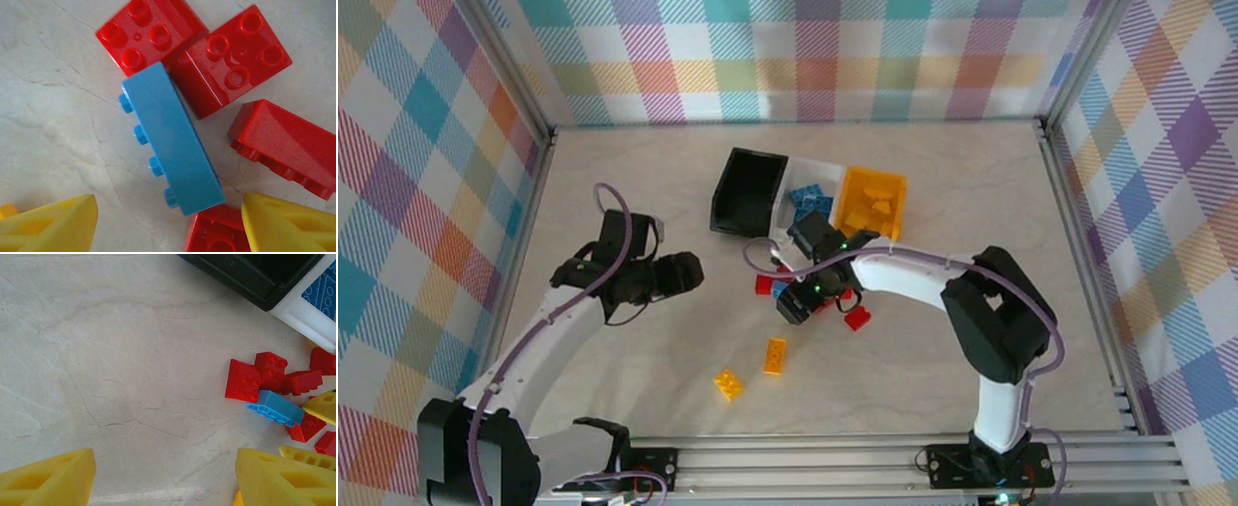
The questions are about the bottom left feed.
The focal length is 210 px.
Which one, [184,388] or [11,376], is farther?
[184,388]

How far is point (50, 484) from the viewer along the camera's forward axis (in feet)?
0.205

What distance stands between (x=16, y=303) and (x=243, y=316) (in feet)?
0.787

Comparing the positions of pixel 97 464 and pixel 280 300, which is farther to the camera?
pixel 280 300

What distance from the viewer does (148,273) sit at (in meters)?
0.216

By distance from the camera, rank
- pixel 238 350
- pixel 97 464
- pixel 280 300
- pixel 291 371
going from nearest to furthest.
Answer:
1. pixel 97 464
2. pixel 280 300
3. pixel 238 350
4. pixel 291 371

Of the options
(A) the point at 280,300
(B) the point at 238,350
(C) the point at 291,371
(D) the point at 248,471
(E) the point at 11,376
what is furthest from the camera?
(C) the point at 291,371

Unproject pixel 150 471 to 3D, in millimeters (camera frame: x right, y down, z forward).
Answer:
(-18, 94, 214)

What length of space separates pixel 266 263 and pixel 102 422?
0.864 feet

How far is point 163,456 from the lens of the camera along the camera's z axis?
0.721ft

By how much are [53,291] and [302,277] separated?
23.7 cm

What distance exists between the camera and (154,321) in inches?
8.57

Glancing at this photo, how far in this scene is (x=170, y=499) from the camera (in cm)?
22.2

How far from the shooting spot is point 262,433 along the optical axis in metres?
0.272

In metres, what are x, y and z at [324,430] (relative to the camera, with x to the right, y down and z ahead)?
(0.237, 0.077, 0.319)

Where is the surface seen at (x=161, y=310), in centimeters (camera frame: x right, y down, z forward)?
(-0.7, -7.3, 22.1)

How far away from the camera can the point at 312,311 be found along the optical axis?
23.5 cm

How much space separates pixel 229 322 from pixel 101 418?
0.597ft

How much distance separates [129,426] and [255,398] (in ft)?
0.462

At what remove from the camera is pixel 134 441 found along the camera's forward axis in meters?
0.209

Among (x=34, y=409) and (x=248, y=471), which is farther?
(x=34, y=409)

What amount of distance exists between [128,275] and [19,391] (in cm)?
14.7

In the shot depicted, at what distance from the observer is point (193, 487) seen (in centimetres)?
23.3
